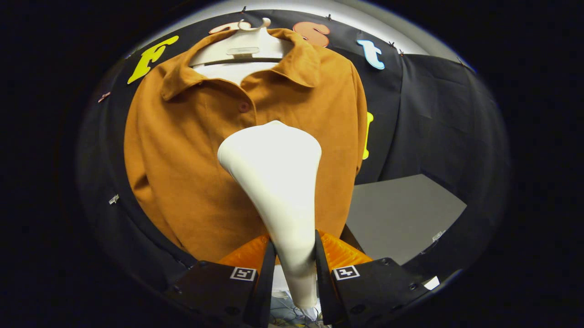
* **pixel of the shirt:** x=183, y=164
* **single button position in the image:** x=243, y=107
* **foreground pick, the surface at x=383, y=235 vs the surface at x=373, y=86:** surface at x=383, y=235
